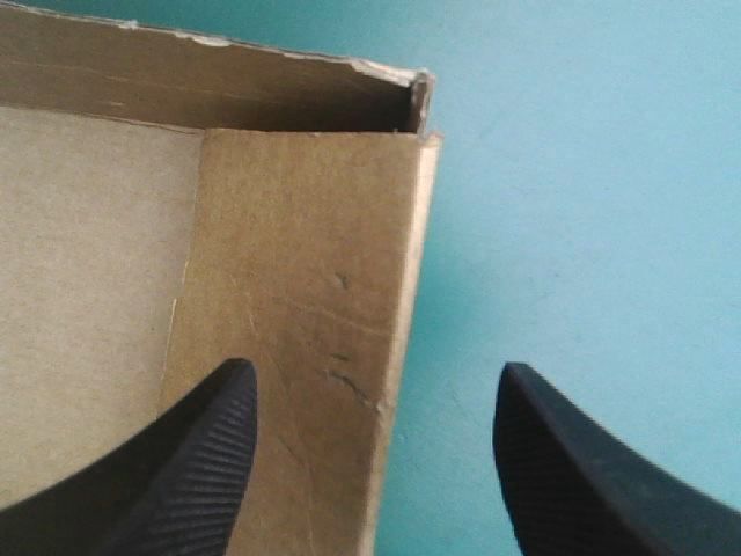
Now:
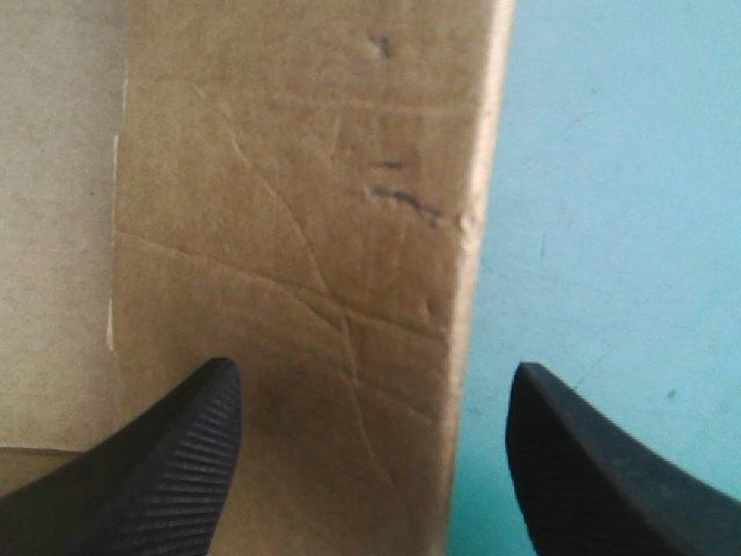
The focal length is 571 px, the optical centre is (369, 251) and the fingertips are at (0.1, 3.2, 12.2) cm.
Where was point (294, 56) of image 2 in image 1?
[292, 272]
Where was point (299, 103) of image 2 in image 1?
[293, 303]
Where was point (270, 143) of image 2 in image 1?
[273, 325]
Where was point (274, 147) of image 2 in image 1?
[275, 329]
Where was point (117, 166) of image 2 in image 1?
[173, 320]
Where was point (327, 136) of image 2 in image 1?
[307, 329]
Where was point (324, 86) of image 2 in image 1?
[308, 296]
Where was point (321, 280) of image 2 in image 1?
[295, 429]
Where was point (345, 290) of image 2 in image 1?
[309, 438]
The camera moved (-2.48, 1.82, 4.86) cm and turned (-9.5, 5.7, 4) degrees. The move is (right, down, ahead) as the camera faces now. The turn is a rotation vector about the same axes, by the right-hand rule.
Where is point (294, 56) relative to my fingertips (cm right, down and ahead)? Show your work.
Same point in image 1: (292, 272)
Lens distortion: small
Corrected for the turn = (292, 272) rotated by (9.5, -5.7, -4) degrees = (231, 184)
Shift in y = 184 - 56 = 128 px
Pixels from centre = 184 - 251 = -67 px
Depth = (focal length * move down - pixels from centre * move ahead) / shift = (571 * 1.82 - (-67) * 4.86) / 128 = (1039.22 - (-325.62)) / 128 = 1364.84 / 128 = 10.7 cm
Right of the camera = (x - centre x) * depth / focal length = (294 - 369) * 10.7 / 571 = -1.4 cm
Down from the camera = (y - centre y) * depth / focal length = (56 - 251) * 10.7 / 571 = -3.7 cm
From the fingertips = (right, down, depth) - fingertips = (-1.4, -3.7, 10.7) - (0.1, 3.2, 12.2) = (-1.5, -6.9, -1.5) cm
Between the fingers? no
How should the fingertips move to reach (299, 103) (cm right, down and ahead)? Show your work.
Same point in image 1: (293, 303)
Lens distortion: small
Corrected for the turn = (293, 303) rotated by (9.5, -5.7, -4) degrees = (235, 215)
Shift in y = 215 - 103 = 112 px
Pixels from centre = 215 - 251 = -36 px
Depth = (focal length * move down - pixels from centre * move ahead) / shift = (571 * 1.82 - (-36) * 4.86) / 112 = (1039.22 - (-174.96)) / 112 = 1214.18 / 112 = 10.8 cm
Right of the camera = (x - centre x) * depth / focal length = (299 - 369) * 10.8 / 571 = -1.3 cm
Down from the camera = (y - centre y) * depth / focal length = (103 - 251) * 10.8 / 571 = -2.8 cm
From the fingertips = (right, down, depth) - fingertips = (-1.3, -2.8, 10.8) - (0.1, 3.2, 12.2) = (-1.4, -6.0, -1.4) cm
Between the fingers? no
